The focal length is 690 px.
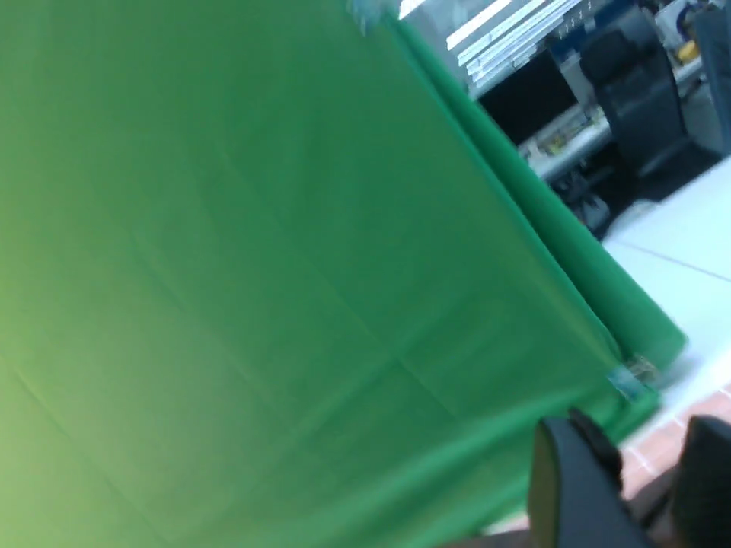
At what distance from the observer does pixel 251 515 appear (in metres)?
0.742

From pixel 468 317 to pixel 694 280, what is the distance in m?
0.475

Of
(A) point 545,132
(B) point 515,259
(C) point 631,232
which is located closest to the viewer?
(B) point 515,259

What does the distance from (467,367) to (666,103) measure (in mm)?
2161

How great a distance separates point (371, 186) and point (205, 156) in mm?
163

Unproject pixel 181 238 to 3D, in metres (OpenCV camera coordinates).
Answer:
(-0.182, -0.035, 0.688)

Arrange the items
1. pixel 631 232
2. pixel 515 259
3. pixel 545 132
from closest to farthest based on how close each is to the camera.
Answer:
pixel 515 259 < pixel 631 232 < pixel 545 132

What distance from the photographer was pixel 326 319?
688 millimetres

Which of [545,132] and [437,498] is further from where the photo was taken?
[545,132]

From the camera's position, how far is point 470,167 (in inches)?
25.16

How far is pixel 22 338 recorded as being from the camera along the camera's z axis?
733 millimetres

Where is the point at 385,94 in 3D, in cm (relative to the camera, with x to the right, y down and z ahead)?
(1.8, -16.4, 63.5)

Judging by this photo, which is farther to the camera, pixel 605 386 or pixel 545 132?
pixel 545 132

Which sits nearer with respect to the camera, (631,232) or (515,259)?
(515,259)

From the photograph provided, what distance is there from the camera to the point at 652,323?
2.268 feet

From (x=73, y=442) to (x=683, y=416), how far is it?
626mm

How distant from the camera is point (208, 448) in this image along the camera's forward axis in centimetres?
73.1

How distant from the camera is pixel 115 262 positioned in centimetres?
70.2

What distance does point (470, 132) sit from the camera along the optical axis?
64.8 centimetres

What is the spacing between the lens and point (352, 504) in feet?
2.383

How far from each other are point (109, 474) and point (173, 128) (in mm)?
379

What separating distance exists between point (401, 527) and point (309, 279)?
28.4 centimetres

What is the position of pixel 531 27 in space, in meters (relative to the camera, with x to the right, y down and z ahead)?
(0.752, -1.117, 3.148)
